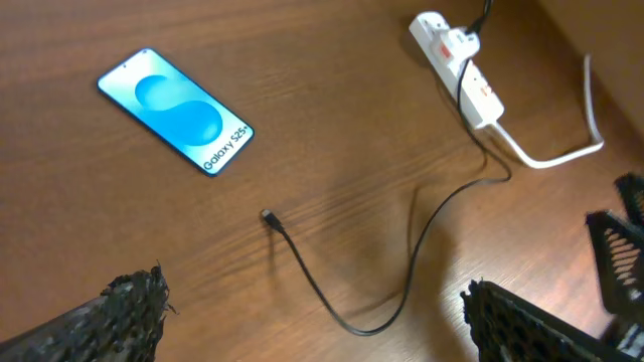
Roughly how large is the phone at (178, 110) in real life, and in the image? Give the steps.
Physical size ≈ 16.0 cm
Opposite edges: (119, 64), (235, 155)
Size in the image = sqrt((235 - 119)^2 + (155 - 64)^2) = 147 px
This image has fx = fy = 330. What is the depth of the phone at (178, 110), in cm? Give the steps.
Depth = focal length * physical size / size in the image = 330 * 16.0 / 147 = 35.9 cm
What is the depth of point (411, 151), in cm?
45.1
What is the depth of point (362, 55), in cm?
48.5
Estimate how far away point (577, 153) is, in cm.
55.6
